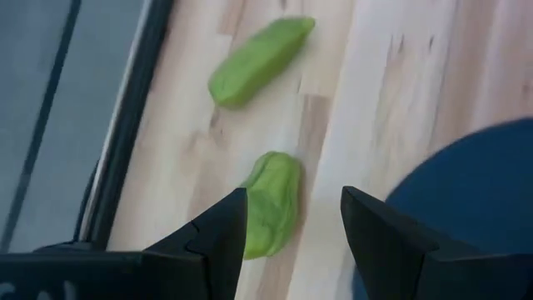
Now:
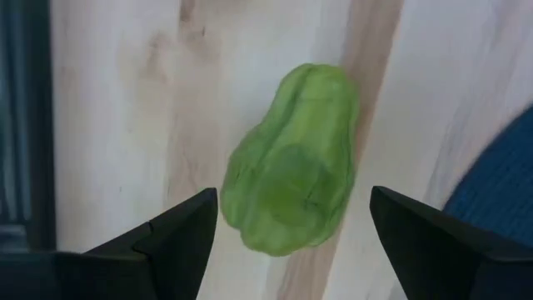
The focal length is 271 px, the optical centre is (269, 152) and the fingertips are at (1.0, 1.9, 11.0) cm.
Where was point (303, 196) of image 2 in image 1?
[261, 218]
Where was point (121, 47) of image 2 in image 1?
[176, 137]
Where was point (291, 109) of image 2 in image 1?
[260, 173]
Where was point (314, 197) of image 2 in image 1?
[267, 220]
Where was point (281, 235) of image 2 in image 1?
[249, 241]
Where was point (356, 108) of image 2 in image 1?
[294, 177]
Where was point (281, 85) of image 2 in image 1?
[257, 161]
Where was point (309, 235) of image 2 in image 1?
[265, 244]
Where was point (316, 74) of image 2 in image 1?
[274, 156]
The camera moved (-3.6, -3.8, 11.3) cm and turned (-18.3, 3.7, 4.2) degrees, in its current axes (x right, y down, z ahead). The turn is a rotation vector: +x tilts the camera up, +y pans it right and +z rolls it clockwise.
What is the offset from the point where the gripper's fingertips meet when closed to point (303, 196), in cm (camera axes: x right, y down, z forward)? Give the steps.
In image 1: (261, 218)
Lens distortion: small
With the camera's turn undone = (261, 218) rotated by (18.3, -3.7, -4.2) degrees = (245, 131)
Disparity in y = 131 − 196 = -65 px
Pixels from centre = 131 − 152 = -21 px
Depth = (focal length × move down − pixels from centre × move ahead) / disparity = (271 × (-3.8) − (-21) × 11.3) / (-65) = (-1029.8 − (-237.3)) / (-65) = -792.5 / (-65) = 12.2 cm
Right of the camera = (x − centre x) × depth / focal length = (303 − 269) × 12.2 / 271 = 1.5 cm
Down from the camera = (y − centre y) × depth / focal length = (196 − 152) × 12.2 / 271 = 2.0 cm
Offset = (right, down, depth) − fingertips = (1.5, 2.0, 12.2) − (1.0, 1.9, 11.0) = (0.5, 0.1, 1.2) cm
If I closed now, would that point be between the fingertips? maybe
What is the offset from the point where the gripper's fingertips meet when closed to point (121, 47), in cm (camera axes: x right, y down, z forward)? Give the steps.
In image 1: (176, 137)
Lens distortion: small, but the parallax is too slight for a reliable depth
Estimated depth ≈ 18.2 cm
Right of the camera ≈ -10.1 cm
Down from the camera ≈ -7.1 cm
Offset = (right, down, depth) − fingertips = (-10.1, -7.1, 18.2) − (1.0, 1.9, 11.0) = (-11.1, -9.0, 7.2) cm
If I closed now, would that point be between the fingertips? no
